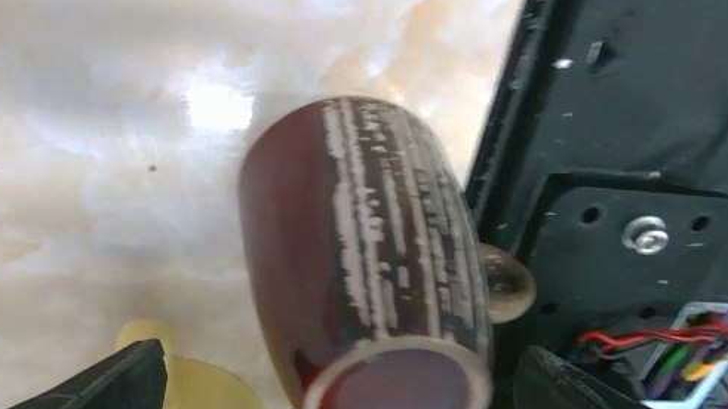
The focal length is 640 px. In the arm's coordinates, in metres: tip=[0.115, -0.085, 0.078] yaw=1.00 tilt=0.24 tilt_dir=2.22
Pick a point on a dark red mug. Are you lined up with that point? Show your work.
Dark red mug: pixel (364, 236)
Going straight down, the gripper lands at: (333, 363)
Gap right in the picture ≈ 0.007 m
Gap up in the picture ≈ 0.027 m
Picture right, in the arm's axes = (cos(yaw), sin(yaw)) = (cos(1.00), sin(1.00)) = (0.540, 0.841)
Picture up, in the arm's axes = (-sin(yaw), cos(yaw)) = (-0.841, 0.540)
Move = gap right × picture right + gap up × picture up = 0.007 × (0.540, 0.841) + 0.027 × (-0.841, 0.540) = (-0.019, 0.020) m
Target = tip + move = (0.115, -0.085) + (-0.019, 0.020) = (0.096, -0.065) m
Length of the move = √((-0.019)² + 0.020²) = 0.028 m
Lined up (within 0.02 m)? 0.028 ≥ 0.02, so no
